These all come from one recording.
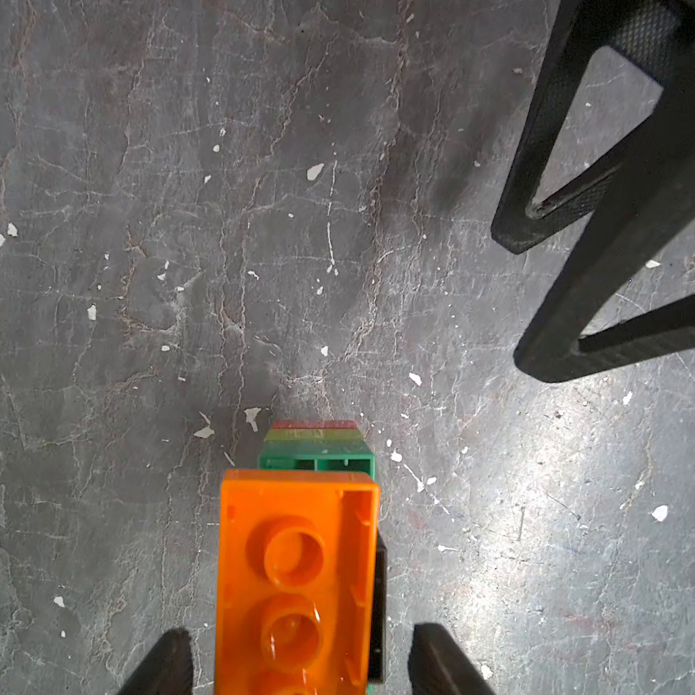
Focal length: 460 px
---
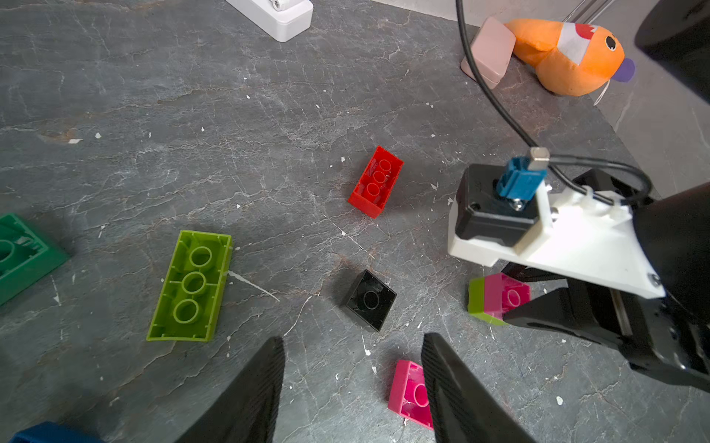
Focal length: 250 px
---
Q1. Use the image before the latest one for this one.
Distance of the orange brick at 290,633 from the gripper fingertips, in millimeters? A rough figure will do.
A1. 10 mm

